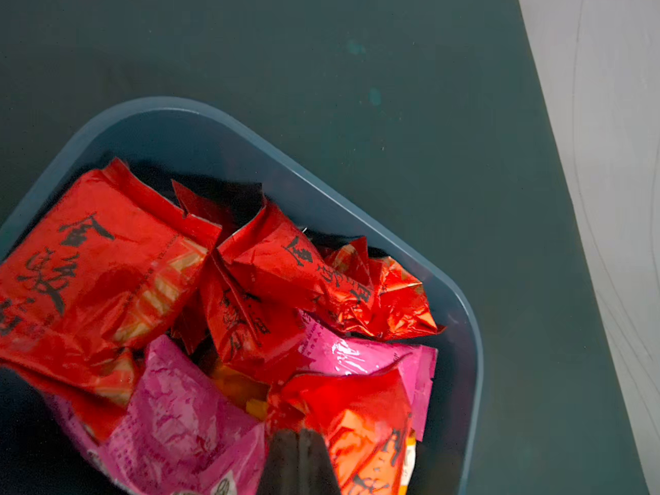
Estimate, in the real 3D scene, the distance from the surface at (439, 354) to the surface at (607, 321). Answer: Between the surface at (439, 354) and the surface at (607, 321), the distance is 37.9 cm.
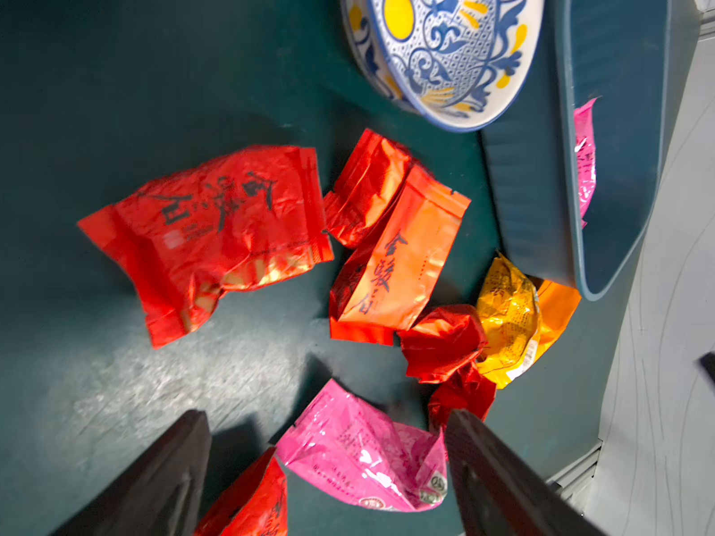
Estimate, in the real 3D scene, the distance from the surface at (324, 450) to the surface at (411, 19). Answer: Between the surface at (324, 450) and the surface at (411, 19), the distance is 23.4 cm.
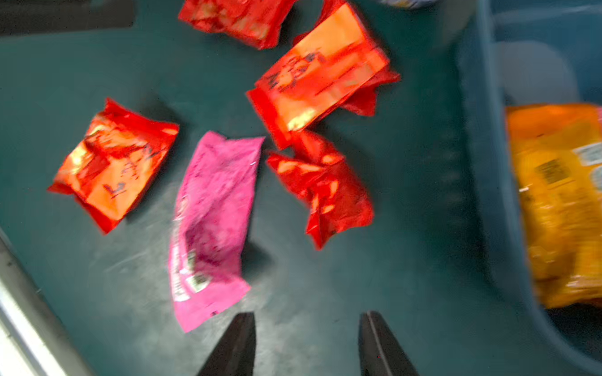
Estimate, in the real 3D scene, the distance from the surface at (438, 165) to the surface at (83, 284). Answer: Between the surface at (438, 165) and the surface at (83, 284), the distance is 31.2 cm.
